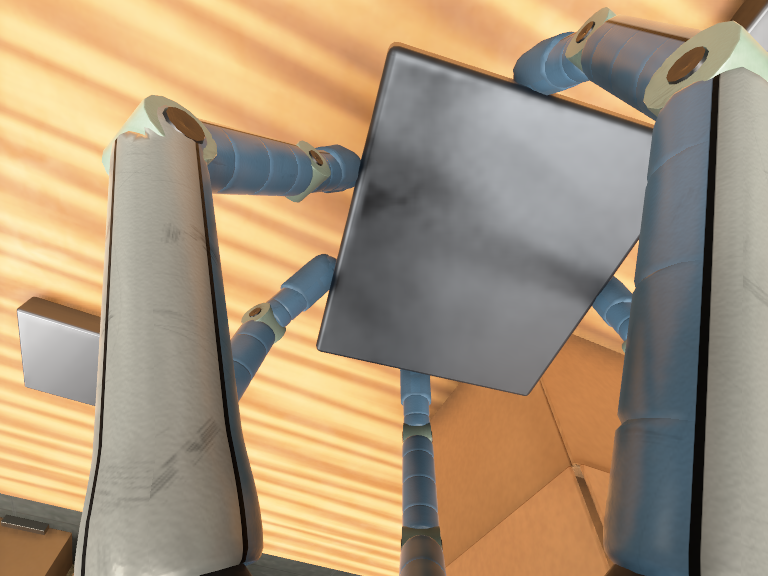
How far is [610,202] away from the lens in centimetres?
14.7

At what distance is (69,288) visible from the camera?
1.215 ft

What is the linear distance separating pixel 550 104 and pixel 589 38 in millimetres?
35

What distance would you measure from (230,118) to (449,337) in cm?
21.8

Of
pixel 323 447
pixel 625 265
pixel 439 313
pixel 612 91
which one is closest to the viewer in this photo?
pixel 612 91

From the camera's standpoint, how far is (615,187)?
0.472 feet

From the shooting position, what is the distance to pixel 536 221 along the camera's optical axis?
15.2cm

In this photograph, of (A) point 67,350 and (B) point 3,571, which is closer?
(A) point 67,350

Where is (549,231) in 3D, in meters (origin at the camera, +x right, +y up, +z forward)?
(0.062, 0.021, 0.154)

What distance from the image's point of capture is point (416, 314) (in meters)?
0.178

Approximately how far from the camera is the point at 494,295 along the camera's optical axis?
0.171 metres

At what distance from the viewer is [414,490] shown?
0.159m

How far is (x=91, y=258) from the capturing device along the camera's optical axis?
0.352 m

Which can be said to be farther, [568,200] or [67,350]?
[67,350]

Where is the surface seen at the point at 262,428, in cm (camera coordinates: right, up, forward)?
(-14.0, -16.2, 47.3)

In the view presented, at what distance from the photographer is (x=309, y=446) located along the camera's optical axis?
488 mm

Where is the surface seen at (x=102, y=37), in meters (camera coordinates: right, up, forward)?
(-0.178, 0.158, 0.259)

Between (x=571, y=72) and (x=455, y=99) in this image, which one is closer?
(x=571, y=72)

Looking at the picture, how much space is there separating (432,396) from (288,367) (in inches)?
6.02

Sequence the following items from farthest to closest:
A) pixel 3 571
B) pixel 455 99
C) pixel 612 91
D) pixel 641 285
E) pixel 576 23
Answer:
pixel 3 571
pixel 576 23
pixel 455 99
pixel 612 91
pixel 641 285

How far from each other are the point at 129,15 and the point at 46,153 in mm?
125

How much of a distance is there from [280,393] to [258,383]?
26 millimetres

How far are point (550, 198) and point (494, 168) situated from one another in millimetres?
24
